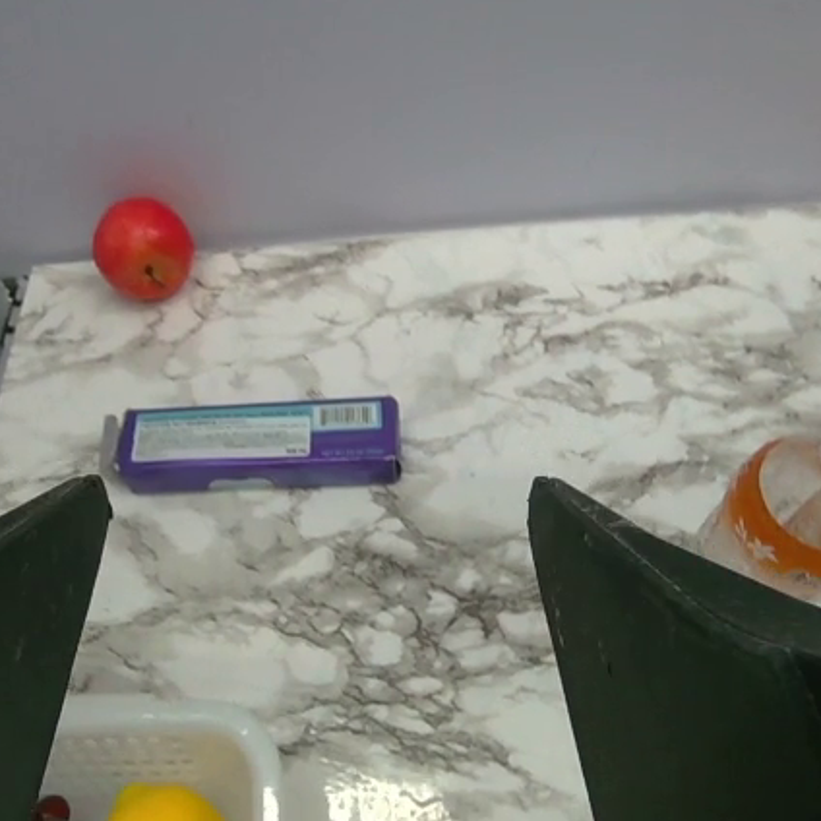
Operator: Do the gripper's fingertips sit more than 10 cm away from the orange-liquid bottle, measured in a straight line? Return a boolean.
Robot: True
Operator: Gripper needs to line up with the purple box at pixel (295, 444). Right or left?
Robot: left
